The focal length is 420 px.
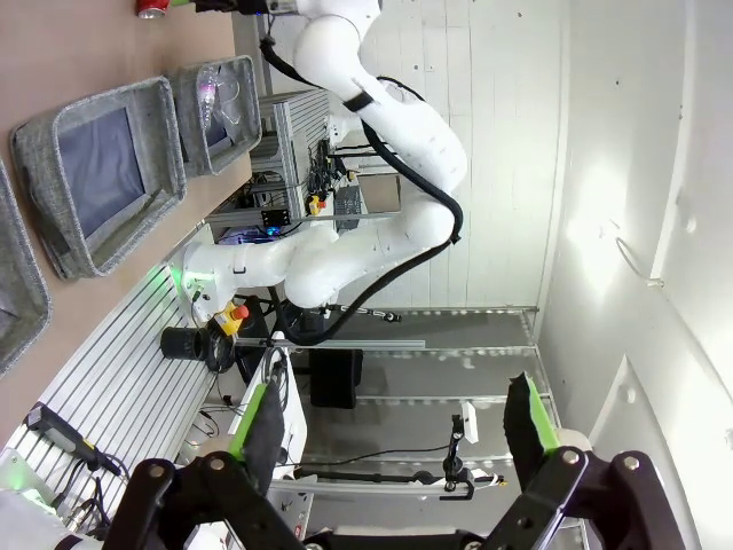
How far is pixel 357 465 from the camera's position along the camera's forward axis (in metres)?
2.975

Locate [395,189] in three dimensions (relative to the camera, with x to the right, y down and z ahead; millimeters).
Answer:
(163, -604, 2722)

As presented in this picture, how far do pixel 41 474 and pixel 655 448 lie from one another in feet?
8.225

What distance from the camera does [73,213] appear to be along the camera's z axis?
1.270 ft

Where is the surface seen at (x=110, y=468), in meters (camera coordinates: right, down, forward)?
(-0.513, 0.369, 0.647)

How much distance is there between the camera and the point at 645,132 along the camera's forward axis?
1.830 meters

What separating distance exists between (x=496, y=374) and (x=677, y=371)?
6.641 ft

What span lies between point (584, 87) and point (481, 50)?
872 mm

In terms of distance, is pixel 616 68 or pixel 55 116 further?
pixel 616 68

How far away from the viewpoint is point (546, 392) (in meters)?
3.375

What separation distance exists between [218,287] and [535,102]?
3023mm

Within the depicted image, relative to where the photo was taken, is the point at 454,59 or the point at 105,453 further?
the point at 454,59

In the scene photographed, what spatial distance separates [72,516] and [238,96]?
0.964m

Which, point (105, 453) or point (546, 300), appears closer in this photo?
point (105, 453)

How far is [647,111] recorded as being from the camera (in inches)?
69.64

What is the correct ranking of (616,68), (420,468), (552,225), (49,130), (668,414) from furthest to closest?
(552,225) > (420,468) > (616,68) > (668,414) > (49,130)

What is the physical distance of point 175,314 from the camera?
97.3 cm

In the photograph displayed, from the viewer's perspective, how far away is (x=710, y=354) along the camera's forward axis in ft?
4.498

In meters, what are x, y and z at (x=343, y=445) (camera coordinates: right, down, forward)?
(-0.227, 1.330, 3.186)

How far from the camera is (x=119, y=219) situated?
0.571 meters

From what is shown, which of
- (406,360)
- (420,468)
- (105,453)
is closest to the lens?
(105,453)

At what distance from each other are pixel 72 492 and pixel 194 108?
734 mm

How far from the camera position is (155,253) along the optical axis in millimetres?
682
